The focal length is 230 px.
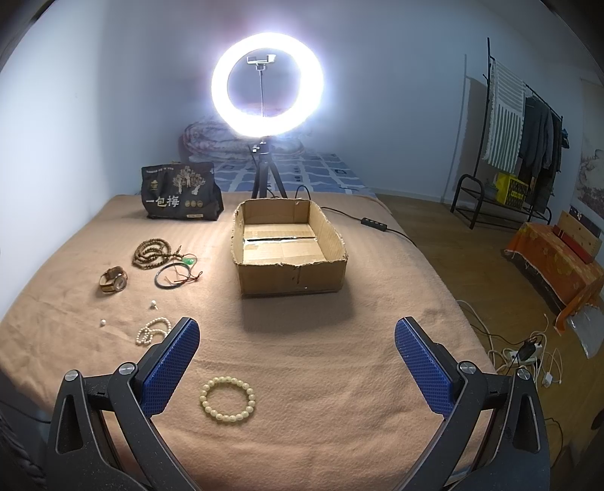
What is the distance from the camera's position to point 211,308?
32.5 centimetres

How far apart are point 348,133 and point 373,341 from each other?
1.732 meters

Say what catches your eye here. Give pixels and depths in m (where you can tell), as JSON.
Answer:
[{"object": "cardboard box", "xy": [290, 273], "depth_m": 0.323}, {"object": "tan blanket", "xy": [321, 378], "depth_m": 0.245}, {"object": "cream bead bracelet", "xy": [227, 395]}]

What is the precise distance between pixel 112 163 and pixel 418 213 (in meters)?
1.931

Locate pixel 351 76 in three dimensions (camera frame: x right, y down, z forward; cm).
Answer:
(41.3, -132.1, 136.7)

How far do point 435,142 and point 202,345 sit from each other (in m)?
2.197

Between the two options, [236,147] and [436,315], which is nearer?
[436,315]

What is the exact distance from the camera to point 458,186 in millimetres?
1607

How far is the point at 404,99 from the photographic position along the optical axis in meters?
1.444

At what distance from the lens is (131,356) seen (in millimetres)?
232

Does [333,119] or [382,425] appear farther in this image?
[333,119]

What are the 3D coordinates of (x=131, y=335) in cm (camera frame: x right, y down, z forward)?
(-24.2, 12.3, 26.0)

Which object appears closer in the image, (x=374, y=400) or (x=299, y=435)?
(x=299, y=435)

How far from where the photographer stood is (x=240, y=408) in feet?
0.678

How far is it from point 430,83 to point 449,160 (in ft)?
2.427

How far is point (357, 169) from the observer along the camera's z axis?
1802mm

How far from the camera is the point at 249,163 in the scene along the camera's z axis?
47.36 inches

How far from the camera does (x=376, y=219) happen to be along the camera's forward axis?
0.638 metres
